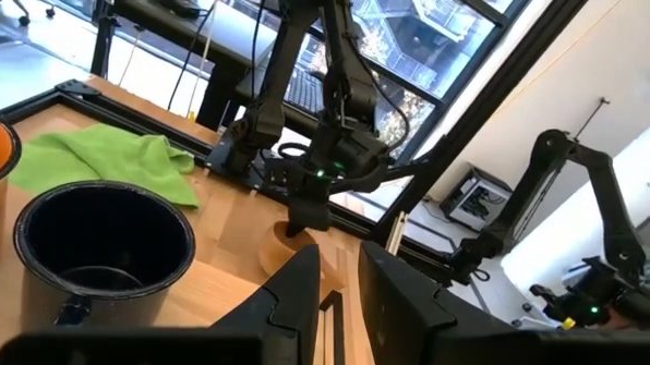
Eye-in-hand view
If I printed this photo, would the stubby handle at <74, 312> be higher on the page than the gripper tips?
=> Nope.
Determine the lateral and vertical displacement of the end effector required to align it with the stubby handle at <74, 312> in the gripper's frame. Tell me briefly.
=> 13.9cm left and 7.1cm down, then it's aligned.
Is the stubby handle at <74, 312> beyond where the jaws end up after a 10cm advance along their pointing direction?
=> Nope.
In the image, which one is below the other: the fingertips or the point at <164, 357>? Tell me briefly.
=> The point at <164, 357> appears below the fingertips in the image.
